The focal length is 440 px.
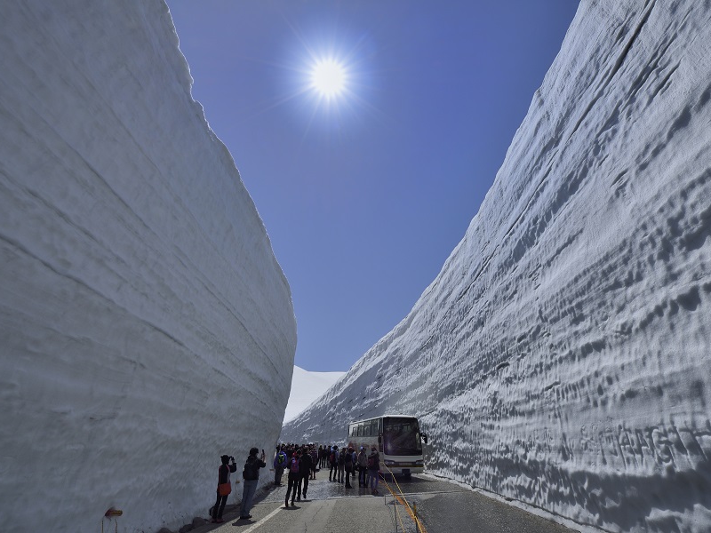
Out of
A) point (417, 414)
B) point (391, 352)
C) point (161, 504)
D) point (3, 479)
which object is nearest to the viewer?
point (3, 479)

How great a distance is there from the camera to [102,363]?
595 cm

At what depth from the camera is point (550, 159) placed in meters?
10.2

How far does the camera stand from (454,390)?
57.9 ft

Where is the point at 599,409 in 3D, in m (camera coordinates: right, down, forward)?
(3.72, 2.17, 6.70)

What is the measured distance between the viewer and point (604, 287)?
22.2ft

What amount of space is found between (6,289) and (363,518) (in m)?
6.92

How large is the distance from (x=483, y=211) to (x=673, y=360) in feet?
39.9

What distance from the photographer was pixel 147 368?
7214 millimetres

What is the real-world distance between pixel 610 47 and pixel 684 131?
334cm

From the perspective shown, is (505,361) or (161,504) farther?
(505,361)

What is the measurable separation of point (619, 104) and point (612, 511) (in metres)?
6.15

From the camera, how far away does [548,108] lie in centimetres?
1086

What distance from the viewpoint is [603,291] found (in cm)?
679

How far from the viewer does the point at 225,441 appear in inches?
496

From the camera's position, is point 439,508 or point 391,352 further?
point 391,352

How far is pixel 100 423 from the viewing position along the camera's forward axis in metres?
5.93

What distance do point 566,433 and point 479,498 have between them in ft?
14.6

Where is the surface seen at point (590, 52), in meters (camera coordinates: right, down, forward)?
(4.61, -4.19, 8.62)

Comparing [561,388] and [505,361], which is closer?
[561,388]

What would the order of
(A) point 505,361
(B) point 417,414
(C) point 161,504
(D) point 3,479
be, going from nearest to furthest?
(D) point 3,479 → (C) point 161,504 → (A) point 505,361 → (B) point 417,414

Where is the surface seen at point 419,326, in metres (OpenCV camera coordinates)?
(4.15, 3.92, 28.79)

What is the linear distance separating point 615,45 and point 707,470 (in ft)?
22.0
